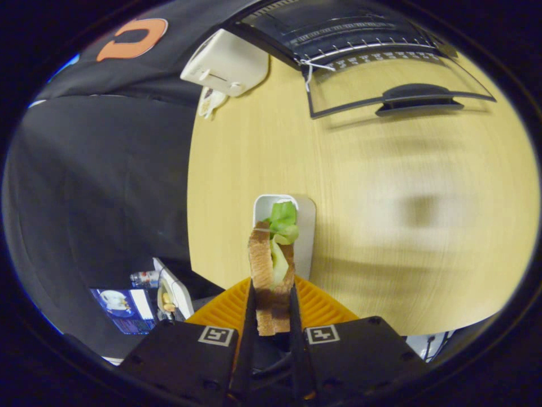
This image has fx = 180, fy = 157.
Query: Determine the distance from the point at (125, 248) to the point at (353, 157). I need it in millimetres.
Result: 1149
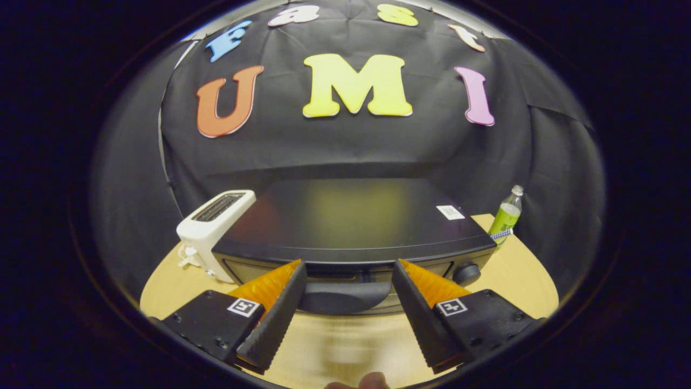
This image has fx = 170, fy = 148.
Query: Determine the distance from the point at (227, 142) to the point at (435, 112). I need it in millimetres.
Result: 716
